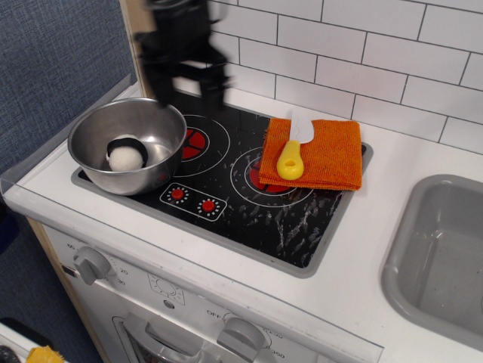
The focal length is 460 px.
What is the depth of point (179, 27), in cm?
37.2
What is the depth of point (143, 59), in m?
0.419
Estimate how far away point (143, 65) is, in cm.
42.1
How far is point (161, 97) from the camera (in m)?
0.448
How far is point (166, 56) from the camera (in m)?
0.395
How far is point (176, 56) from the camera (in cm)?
39.1
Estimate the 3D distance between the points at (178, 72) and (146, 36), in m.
0.045
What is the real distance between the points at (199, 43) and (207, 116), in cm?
6.5
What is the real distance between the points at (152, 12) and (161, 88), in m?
0.096
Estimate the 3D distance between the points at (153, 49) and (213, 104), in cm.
7.1
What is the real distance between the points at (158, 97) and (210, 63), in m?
0.086
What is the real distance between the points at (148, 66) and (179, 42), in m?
0.052
